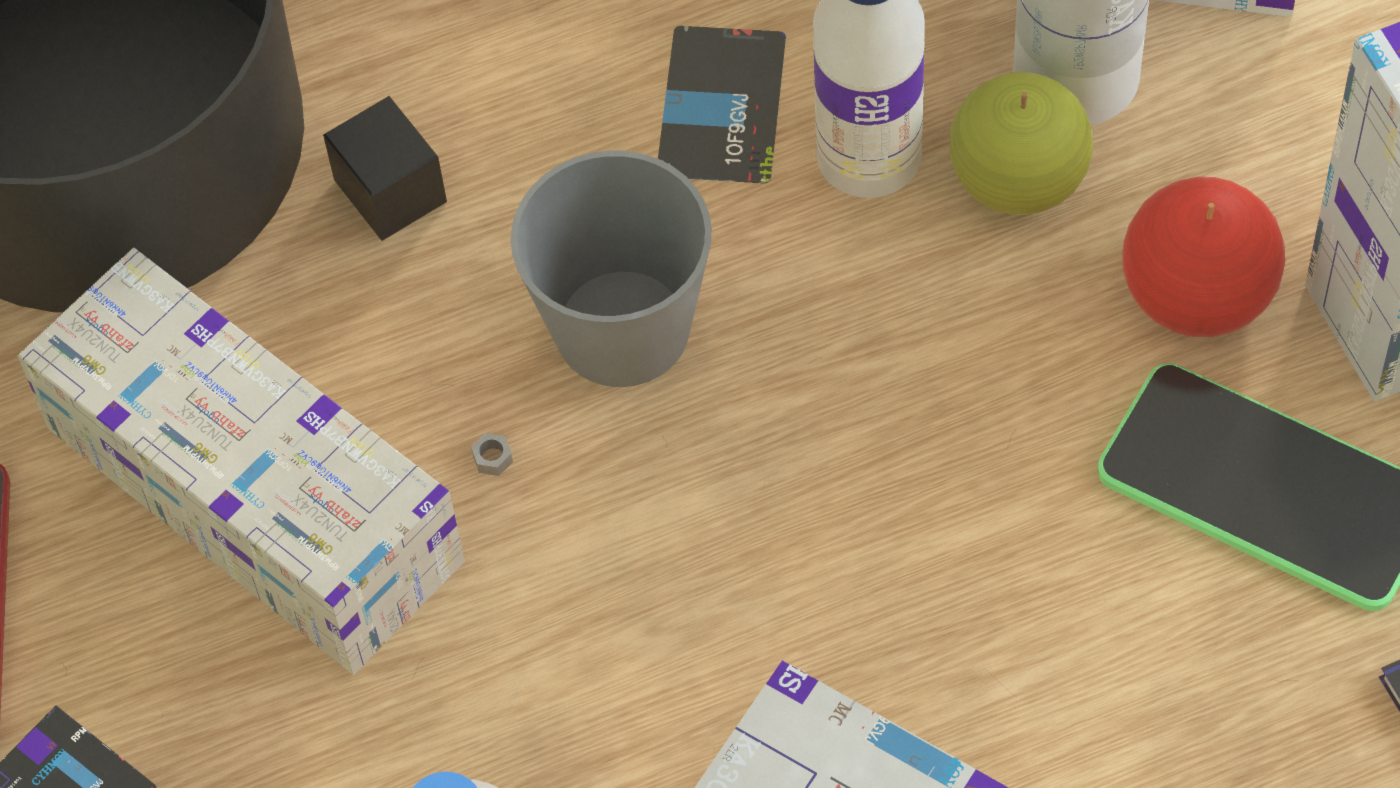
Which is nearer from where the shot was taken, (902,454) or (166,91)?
(902,454)

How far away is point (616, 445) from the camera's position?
63.42 inches

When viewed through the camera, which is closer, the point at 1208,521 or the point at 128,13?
the point at 1208,521

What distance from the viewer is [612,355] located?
5.208 ft

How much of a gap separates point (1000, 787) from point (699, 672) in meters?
0.140

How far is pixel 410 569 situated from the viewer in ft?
5.059

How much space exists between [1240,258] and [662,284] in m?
0.265

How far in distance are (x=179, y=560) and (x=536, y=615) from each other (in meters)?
0.162

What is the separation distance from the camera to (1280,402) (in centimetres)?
160.7

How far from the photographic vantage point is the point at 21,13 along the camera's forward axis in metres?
1.737

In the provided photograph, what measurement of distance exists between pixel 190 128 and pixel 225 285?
0.379ft

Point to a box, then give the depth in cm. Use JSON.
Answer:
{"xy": [244, 459], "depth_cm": 153.7}

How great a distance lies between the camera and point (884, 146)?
163.3 centimetres

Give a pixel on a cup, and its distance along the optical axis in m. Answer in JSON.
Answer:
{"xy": [614, 262], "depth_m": 1.645}

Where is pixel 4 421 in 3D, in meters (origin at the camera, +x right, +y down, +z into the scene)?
(-0.316, 0.013, 1.630)

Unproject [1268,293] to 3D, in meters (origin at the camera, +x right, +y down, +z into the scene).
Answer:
(0.252, -0.045, 1.589)

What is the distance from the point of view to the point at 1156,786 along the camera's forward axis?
1.519m

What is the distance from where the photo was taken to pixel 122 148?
169.6cm
